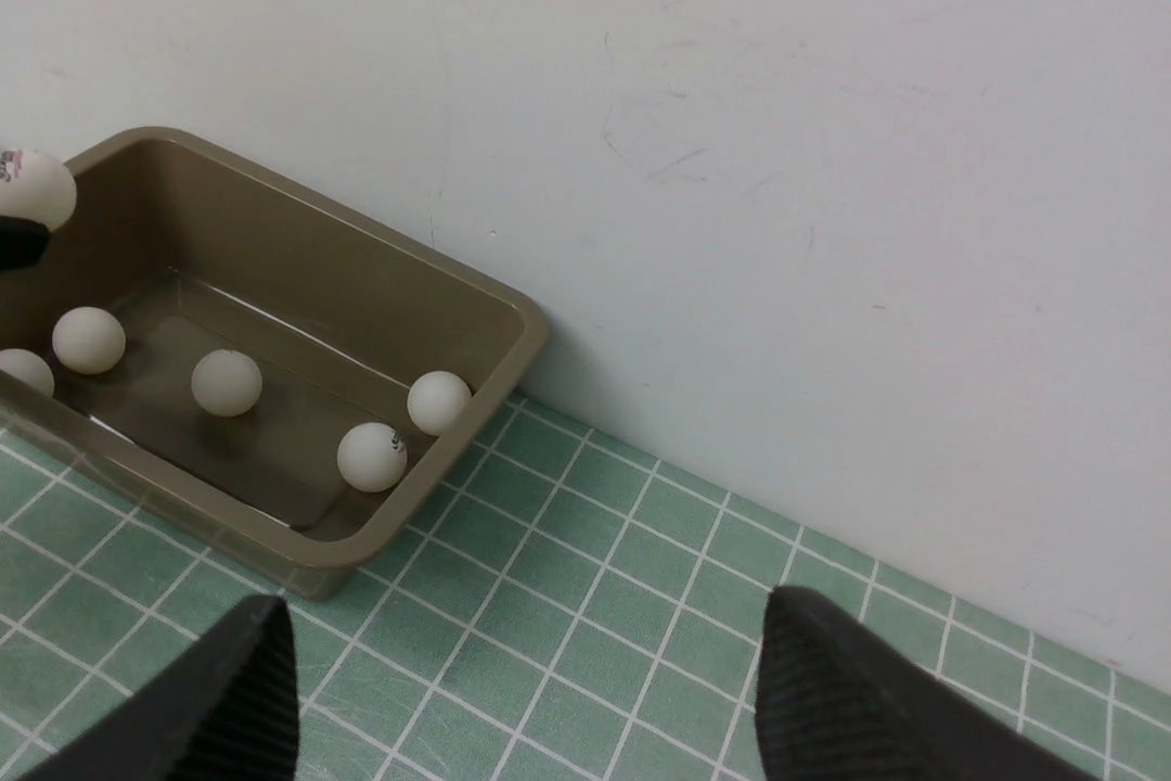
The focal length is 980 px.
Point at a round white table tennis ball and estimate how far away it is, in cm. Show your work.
Pixel: (26, 180)
Edges: (21, 217), (40, 151)
Size in the image = sqrt((40 - 21)^2 + (217 - 151)^2) = 69 px
Physical size ≈ 3.3 cm
Depth = focal length * physical size / size in the image = 980 * 3.3 / 69 = 46.9 cm
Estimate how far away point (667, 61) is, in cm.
46.9
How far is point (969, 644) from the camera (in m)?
0.573
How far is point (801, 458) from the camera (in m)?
0.584
